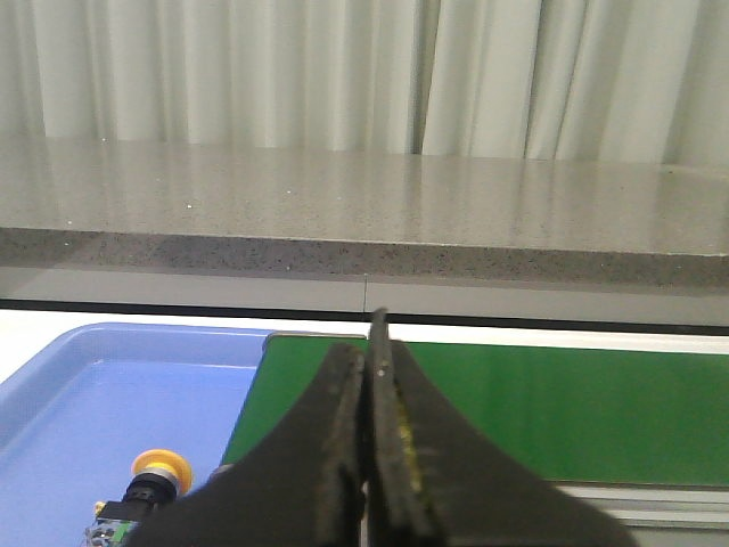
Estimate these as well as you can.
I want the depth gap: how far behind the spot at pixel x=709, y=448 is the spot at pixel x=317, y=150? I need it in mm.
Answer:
827 millimetres
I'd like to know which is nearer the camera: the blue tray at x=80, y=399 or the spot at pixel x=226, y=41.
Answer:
The blue tray at x=80, y=399
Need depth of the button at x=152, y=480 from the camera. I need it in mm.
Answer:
341 millimetres
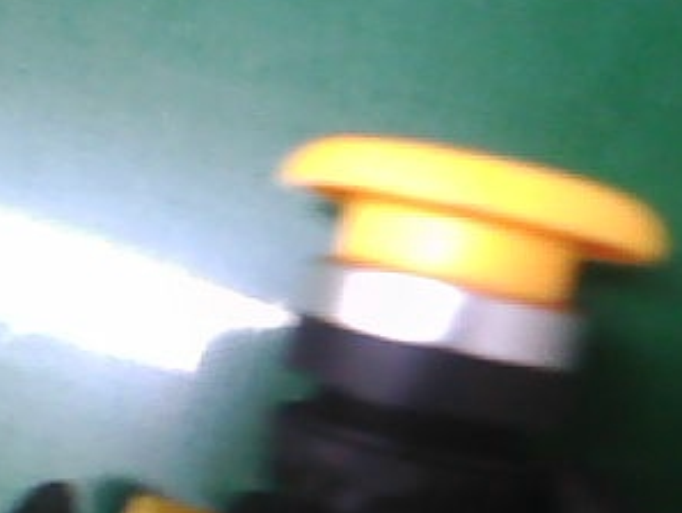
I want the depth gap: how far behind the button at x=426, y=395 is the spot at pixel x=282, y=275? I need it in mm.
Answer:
36 millimetres
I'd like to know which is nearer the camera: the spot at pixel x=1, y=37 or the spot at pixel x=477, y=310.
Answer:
The spot at pixel x=477, y=310
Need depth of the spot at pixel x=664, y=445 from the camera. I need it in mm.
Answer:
132 millimetres
